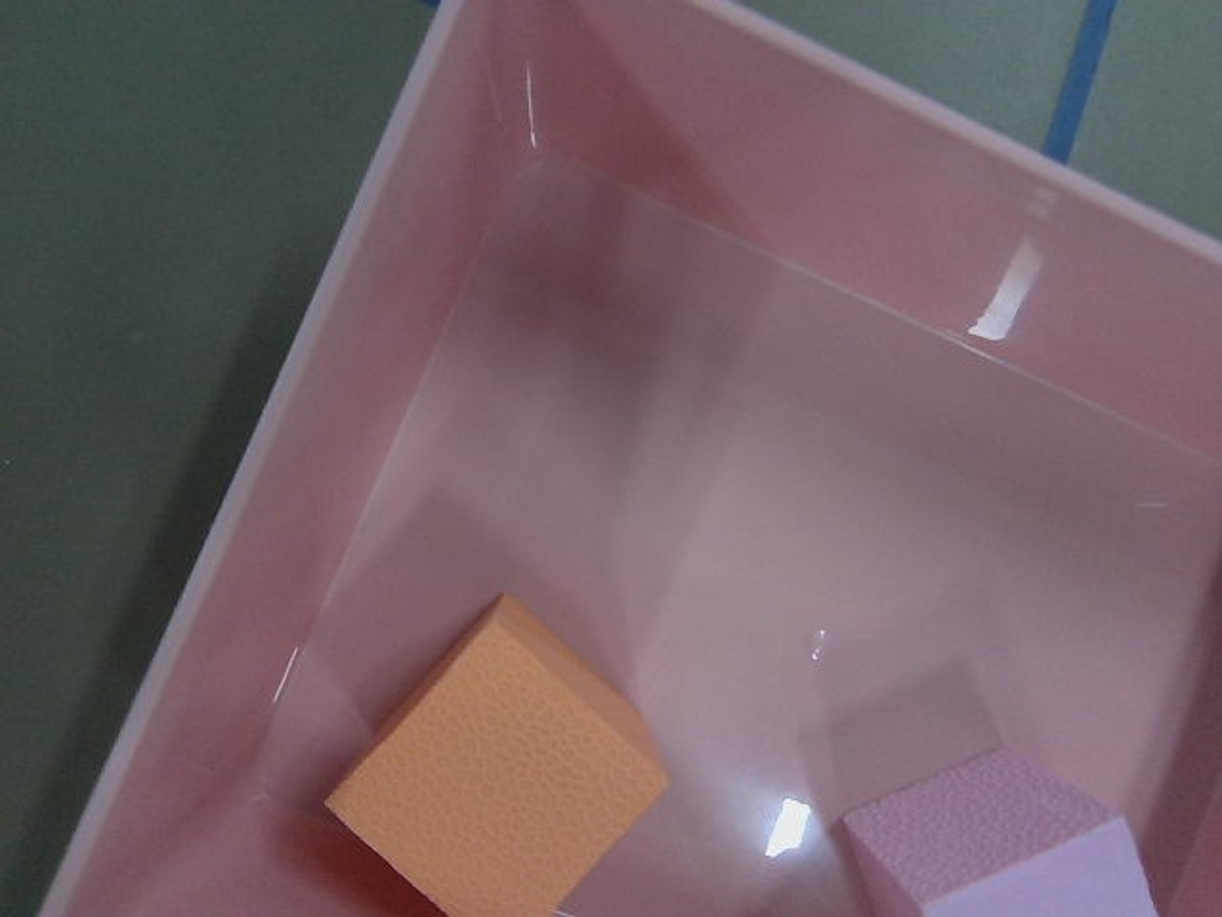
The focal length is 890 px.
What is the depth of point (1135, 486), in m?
0.300
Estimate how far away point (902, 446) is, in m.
0.294
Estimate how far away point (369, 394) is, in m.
0.236
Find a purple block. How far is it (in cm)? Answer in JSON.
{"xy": [995, 839], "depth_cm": 24.5}
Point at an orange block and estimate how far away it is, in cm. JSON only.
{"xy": [516, 765], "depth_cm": 22.3}
